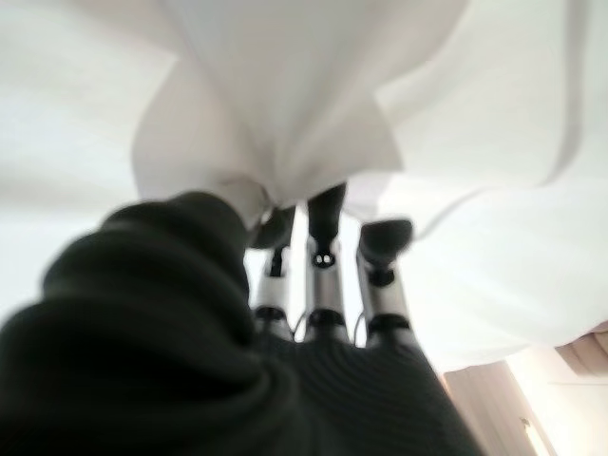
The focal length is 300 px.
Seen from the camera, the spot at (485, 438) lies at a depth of 2.2 m.
